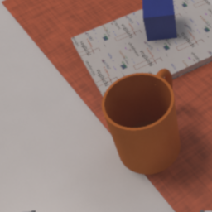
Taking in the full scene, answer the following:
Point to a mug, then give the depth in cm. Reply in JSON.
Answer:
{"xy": [141, 110], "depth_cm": 52.8}

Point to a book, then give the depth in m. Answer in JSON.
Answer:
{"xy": [178, 55], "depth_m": 0.598}

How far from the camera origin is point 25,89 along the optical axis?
63.9cm

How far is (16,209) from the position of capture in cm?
51.8

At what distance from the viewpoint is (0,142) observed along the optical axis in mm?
587

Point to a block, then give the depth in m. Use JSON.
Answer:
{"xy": [159, 17], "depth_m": 0.591}

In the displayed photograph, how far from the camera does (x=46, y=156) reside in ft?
1.82
